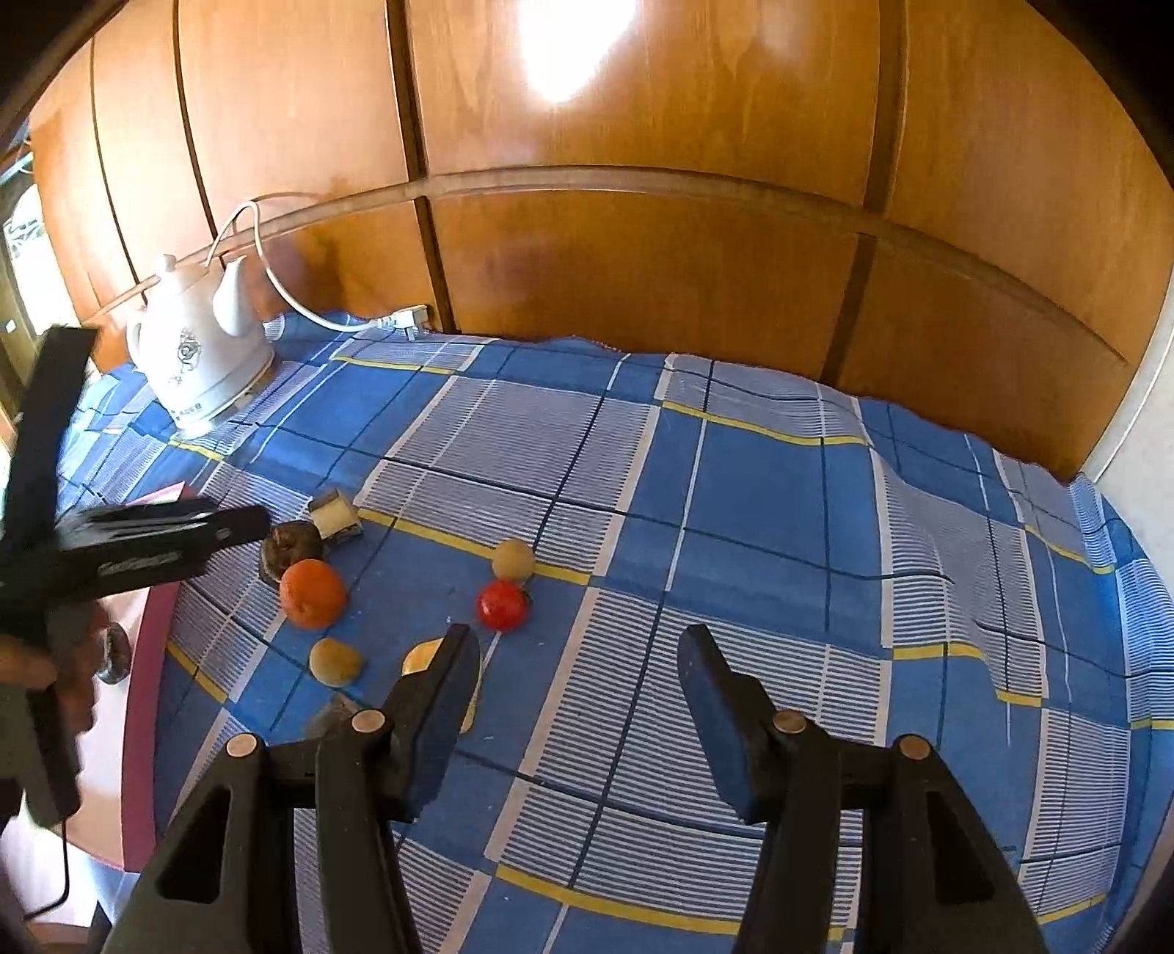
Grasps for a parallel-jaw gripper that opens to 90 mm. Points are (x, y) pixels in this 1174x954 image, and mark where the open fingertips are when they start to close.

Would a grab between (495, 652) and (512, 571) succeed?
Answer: No

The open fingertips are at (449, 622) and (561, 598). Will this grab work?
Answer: Yes

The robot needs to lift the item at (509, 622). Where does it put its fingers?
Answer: [[461, 626], [548, 594]]

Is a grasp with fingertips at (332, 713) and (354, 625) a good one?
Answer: Yes

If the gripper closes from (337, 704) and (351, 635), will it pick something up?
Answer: Yes

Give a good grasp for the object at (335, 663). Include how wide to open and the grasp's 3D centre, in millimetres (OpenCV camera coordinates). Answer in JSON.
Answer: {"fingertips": [[318, 704], [364, 635]], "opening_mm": 47, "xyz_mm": [-124, 82, 204]}

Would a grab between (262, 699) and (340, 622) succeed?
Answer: No

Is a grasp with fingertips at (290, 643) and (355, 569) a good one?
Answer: Yes

